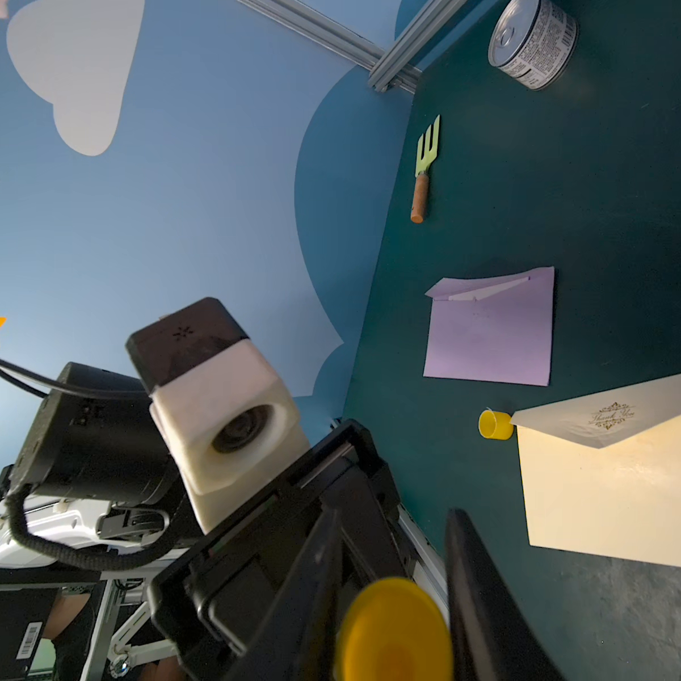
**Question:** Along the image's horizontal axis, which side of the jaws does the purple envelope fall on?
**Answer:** right

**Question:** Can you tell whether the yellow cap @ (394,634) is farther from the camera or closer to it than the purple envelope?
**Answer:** closer

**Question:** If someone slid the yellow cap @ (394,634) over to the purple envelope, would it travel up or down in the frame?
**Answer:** up

